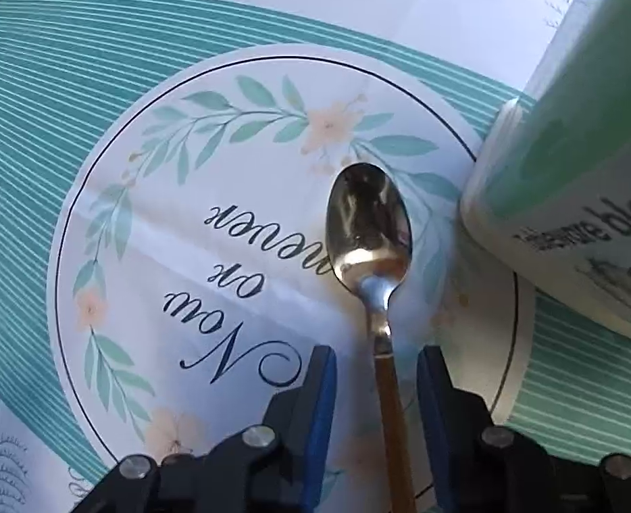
> I wonder if the metal spoon @ <374, 229> is further away from the camera than the spot at pixel <228, 172>. Return a boolean.
False
> Am I right that the spot at pixel <422, 281> is closer to the camera than the spot at pixel <164, 17>, or not? Return a boolean.
True
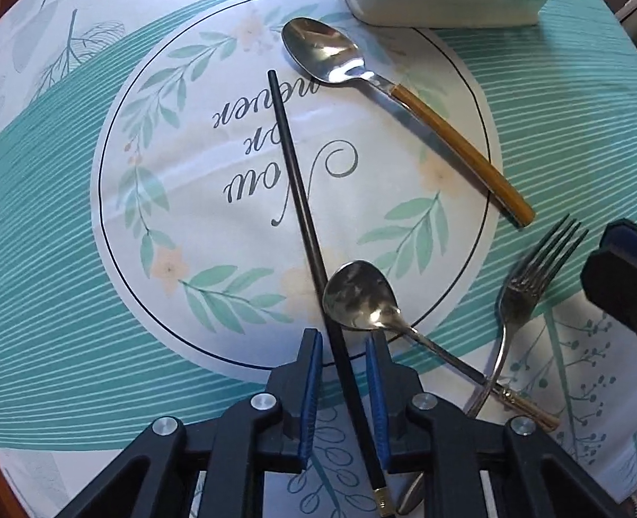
> I wonder if the spot at pixel <550, 20> is further away from the camera than the spot at pixel <394, 418>. Return a boolean.
True
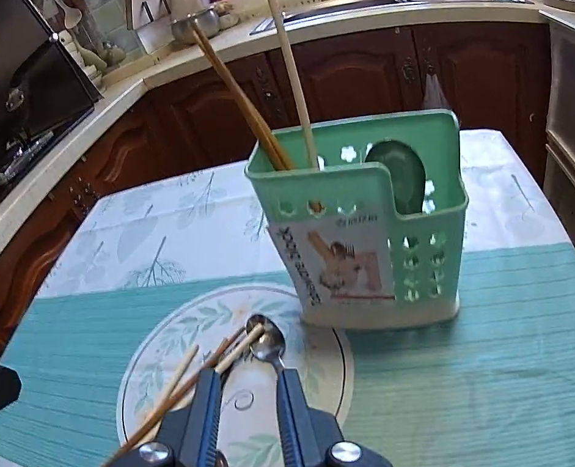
> I wonder if the green utensil holder @ <368, 253> is further away from the camera than the stove @ <14, 156>. Return a boolean.
False
